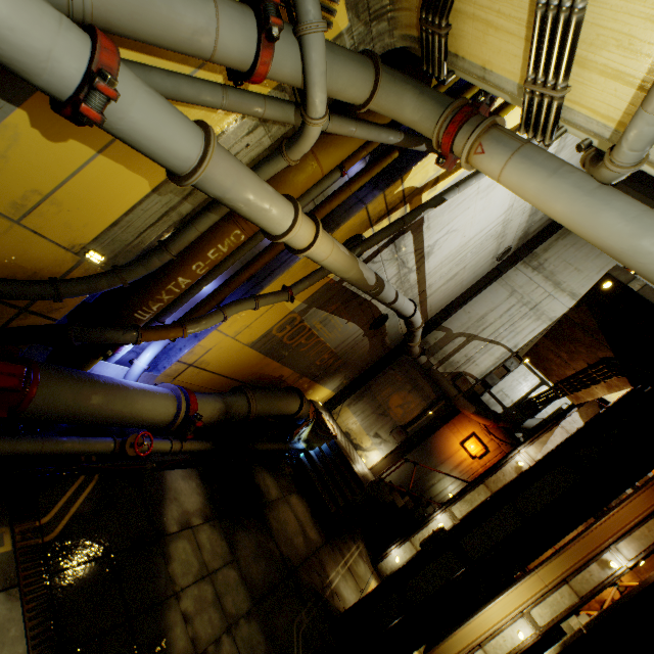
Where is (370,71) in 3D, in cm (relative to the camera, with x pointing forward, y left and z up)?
(391, -52, 306)

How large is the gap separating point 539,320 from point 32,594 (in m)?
16.3

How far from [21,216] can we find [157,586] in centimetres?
482

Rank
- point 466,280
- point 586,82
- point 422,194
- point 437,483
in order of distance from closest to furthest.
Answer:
point 586,82 → point 422,194 → point 437,483 → point 466,280

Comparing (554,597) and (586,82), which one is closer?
(586,82)

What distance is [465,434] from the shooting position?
13.3m

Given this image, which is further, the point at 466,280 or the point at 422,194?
the point at 466,280

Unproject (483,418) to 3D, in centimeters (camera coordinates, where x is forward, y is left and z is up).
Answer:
(1277, -613, -357)

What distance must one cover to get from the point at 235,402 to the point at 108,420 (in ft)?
9.53

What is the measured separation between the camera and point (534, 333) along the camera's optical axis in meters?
13.8

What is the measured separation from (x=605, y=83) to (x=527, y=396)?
12.7 metres

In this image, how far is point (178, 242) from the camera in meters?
4.61

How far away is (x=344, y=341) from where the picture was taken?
11352 millimetres

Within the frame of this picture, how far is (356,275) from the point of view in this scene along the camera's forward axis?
6.09 m

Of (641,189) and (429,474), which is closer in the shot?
(429,474)

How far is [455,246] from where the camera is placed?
10.8m

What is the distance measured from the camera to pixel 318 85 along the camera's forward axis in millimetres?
3426

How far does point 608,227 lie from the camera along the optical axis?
3.18 meters

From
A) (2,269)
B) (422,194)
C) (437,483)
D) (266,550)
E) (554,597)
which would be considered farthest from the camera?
(437,483)

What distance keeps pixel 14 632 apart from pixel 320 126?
5.85m

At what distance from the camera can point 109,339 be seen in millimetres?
4641

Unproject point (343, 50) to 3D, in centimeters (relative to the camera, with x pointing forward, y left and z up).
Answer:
(365, -19, 309)

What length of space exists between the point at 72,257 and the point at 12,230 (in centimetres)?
63
